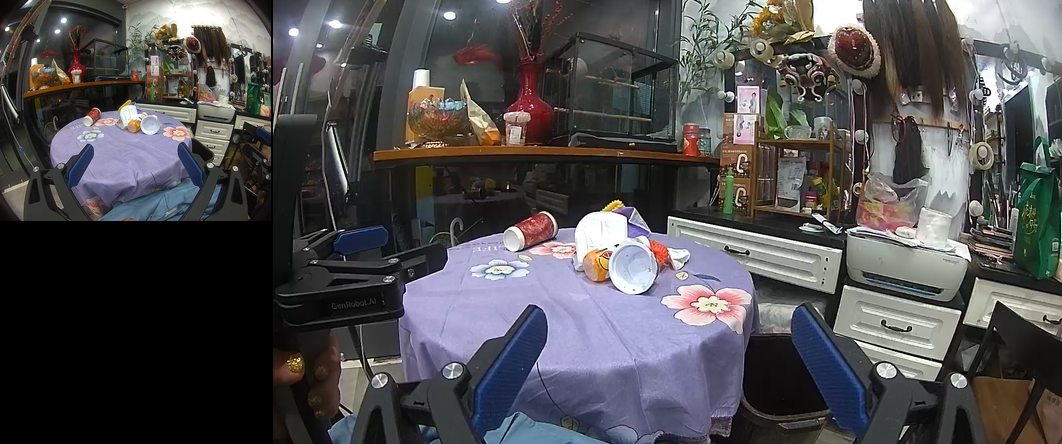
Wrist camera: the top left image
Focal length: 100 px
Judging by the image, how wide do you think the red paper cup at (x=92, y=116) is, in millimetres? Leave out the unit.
73
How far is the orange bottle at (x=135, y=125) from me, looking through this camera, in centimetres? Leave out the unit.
49.2
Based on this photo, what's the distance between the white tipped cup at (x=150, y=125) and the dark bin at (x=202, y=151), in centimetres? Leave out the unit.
46.4
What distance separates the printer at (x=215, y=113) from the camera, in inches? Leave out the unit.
30.2
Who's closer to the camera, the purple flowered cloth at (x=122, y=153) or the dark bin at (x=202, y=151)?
purple flowered cloth
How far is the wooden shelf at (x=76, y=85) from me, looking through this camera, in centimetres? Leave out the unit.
72.3
